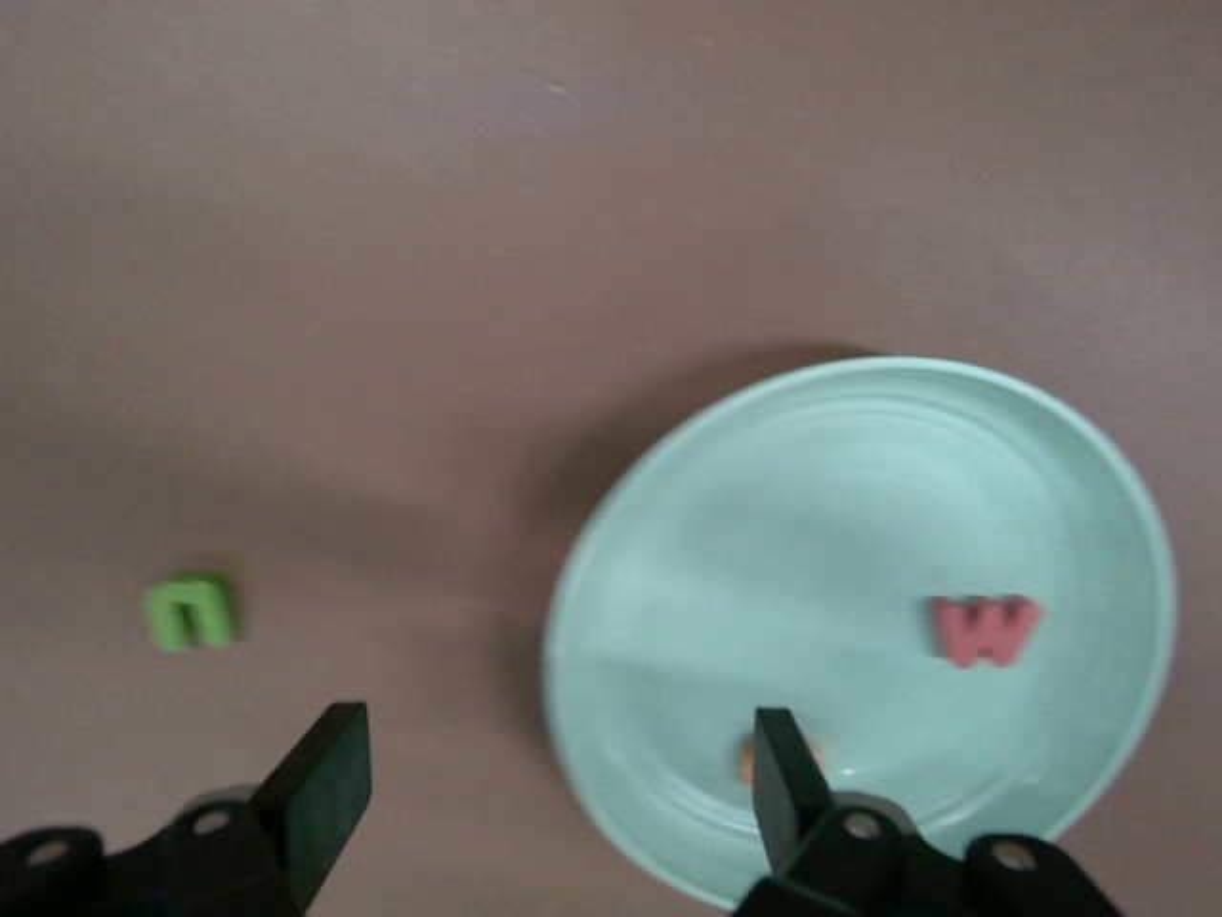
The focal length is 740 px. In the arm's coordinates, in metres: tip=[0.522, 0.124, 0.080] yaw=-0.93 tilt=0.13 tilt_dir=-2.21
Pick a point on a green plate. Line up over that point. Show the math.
Green plate: pixel (760, 564)
Going straight down, the gripper lands at: (570, 610)
Gap right in the picture ≈ 0.062 m
Gap up in the picture ≈ 0.006 m
Picture right, in the arm's axes = (cos(yaw), sin(yaw)) = (cos(-0.93), sin(-0.93)) = (0.598, -0.802)
Picture up, in the arm's axes = (-sin(yaw), cos(yaw)) = (0.802, 0.598)
Move = gap right * picture right + gap up * picture up = 0.062 * (0.598, -0.802) + 0.006 * (0.802, 0.598) = (0.042, -0.046) m
Target = tip + move = (0.522, 0.124) + (0.042, -0.046) = (0.564, 0.078) m
Distance to move = sqrt(0.042^2 + (-0.046)^2) = 0.062 m
Lined up before moving (within 0.02 m)? 0.062 >= 0.02, so no
